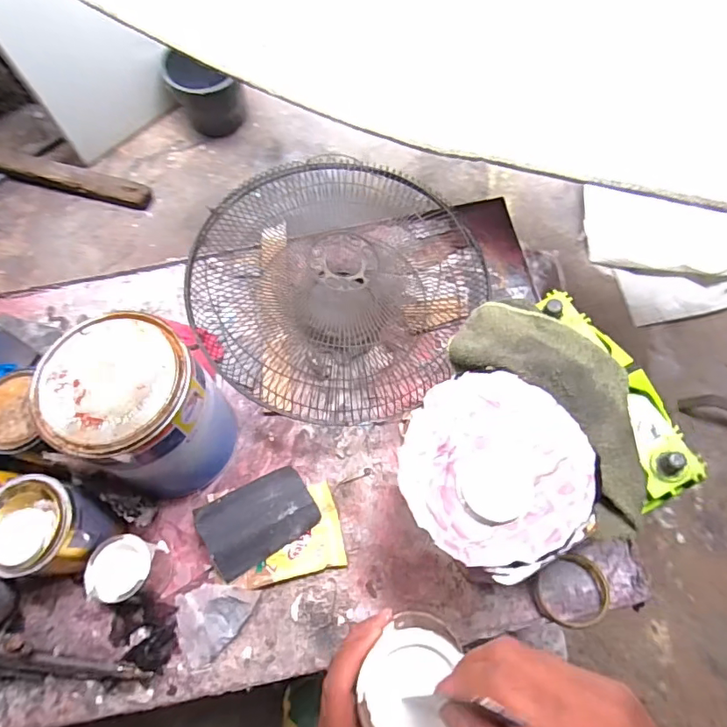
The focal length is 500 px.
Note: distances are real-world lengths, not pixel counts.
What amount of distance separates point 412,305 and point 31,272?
152.2 centimetres

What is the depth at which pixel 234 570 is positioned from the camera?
2.016 ft

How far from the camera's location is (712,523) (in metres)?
1.296

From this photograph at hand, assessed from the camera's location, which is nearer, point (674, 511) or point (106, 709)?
point (106, 709)

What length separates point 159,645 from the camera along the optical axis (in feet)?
1.997

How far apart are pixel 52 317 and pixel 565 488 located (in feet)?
2.592

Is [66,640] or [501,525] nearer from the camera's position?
[501,525]

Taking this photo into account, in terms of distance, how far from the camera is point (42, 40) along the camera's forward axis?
155.3 cm

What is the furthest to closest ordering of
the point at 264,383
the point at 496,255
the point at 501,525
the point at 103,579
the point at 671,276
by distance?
1. the point at 671,276
2. the point at 496,255
3. the point at 264,383
4. the point at 103,579
5. the point at 501,525

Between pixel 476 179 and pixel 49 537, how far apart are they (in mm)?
1633

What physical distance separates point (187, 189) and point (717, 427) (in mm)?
1831

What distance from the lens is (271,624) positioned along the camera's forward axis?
61.9 cm

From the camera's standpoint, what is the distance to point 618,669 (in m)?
1.160

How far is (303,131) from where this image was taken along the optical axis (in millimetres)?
1842

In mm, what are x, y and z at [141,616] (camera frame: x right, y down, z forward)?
(-277, 315, 629)

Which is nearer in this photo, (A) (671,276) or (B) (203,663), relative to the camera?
(B) (203,663)

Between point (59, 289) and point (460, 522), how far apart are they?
2.459 feet

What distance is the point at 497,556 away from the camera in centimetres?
40.0

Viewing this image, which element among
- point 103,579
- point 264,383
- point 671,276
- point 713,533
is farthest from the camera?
point 671,276

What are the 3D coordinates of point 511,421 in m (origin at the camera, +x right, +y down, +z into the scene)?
(0.129, 0.051, 0.439)

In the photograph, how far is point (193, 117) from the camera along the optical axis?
1869 millimetres

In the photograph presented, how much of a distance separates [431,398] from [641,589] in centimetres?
39.1

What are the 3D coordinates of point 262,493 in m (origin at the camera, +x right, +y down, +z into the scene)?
(-0.130, 0.168, 0.649)
